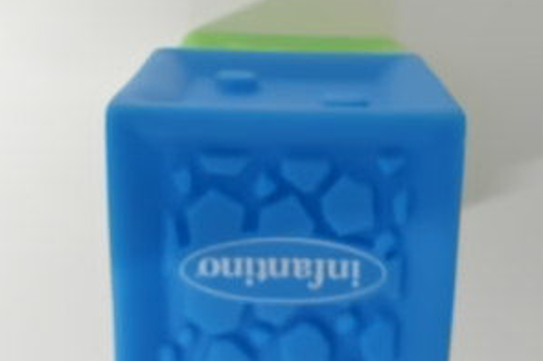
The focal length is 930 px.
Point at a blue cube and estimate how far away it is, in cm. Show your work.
Location: (286, 183)
Edge pixels: (111, 229), (456, 241)
Span in pixels = sqrt((456 - 111)^2 + (241 - 229)^2) = 345 px
Actual span: about 5.3 cm
Distance = focal length * actual span / span in pixels = 930 * 5.3 / 345 = 14.3 cm
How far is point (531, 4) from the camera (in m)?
0.236
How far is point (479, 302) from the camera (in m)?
0.259
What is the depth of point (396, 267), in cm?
14.5
